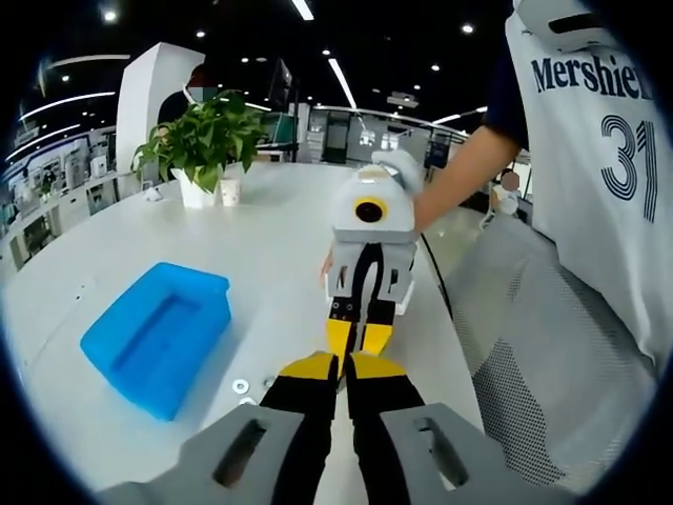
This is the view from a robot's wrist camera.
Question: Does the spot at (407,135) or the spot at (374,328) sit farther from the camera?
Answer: The spot at (407,135).

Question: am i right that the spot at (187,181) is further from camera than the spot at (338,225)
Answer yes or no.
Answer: Yes.

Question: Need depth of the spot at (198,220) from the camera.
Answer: Approx. 18.6 inches.

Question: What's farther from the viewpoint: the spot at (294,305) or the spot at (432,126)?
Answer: The spot at (432,126).

